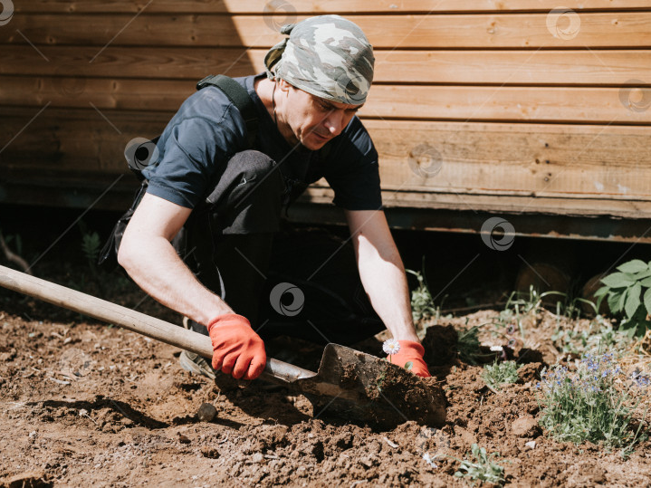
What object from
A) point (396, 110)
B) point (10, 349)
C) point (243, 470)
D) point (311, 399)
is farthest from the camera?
point (396, 110)

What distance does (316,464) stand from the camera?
7.34 ft

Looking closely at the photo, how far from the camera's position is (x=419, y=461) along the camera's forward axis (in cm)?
224

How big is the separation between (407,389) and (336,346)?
321 millimetres

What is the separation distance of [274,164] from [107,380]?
1.36m

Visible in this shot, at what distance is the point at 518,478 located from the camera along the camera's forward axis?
7.13 ft

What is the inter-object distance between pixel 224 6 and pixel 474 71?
1.58m

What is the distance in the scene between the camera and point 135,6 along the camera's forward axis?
412 cm

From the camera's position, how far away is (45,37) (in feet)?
14.1

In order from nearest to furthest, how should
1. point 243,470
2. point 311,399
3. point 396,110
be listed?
1. point 243,470
2. point 311,399
3. point 396,110

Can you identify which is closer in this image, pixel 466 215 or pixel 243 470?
pixel 243 470

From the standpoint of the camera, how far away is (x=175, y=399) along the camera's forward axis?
9.61ft

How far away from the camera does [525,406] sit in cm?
259

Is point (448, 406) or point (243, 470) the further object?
point (448, 406)

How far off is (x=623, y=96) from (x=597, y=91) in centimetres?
14

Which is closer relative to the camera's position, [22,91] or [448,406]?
[448,406]

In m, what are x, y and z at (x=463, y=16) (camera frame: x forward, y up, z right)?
(3.68, 1.32, 0.80)

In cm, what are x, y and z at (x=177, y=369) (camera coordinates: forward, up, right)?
(322, -63, -75)

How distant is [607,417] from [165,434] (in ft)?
5.61

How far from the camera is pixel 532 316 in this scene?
3681mm

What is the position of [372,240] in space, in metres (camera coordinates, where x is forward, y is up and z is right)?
(3.01, 0.02, 0.22)

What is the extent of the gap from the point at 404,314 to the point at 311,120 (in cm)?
94

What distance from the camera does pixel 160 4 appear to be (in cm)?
407
